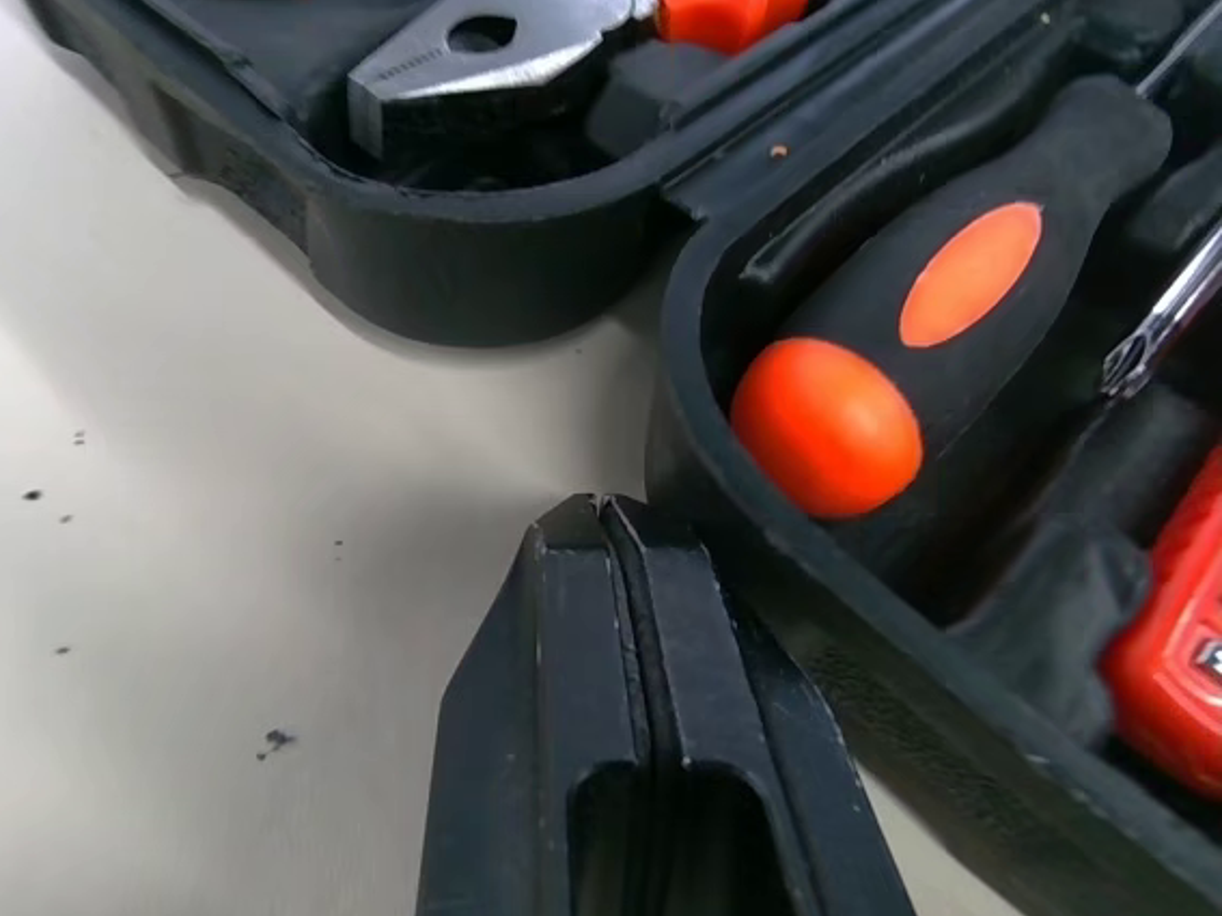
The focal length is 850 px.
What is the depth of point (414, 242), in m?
0.096
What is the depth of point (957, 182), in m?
0.107
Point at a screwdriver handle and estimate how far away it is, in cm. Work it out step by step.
Location: (936, 311)
Endpoints: (894, 222), (1026, 355)
Size in pixels = sqrt((1026 - 894)^2 + (355 - 222)^2) = 187 px
True size: about 2.2 cm
Depth = focal length * true size / size in pixels = 850 * 2.2 / 187 = 10.0 cm
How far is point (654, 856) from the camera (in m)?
0.062
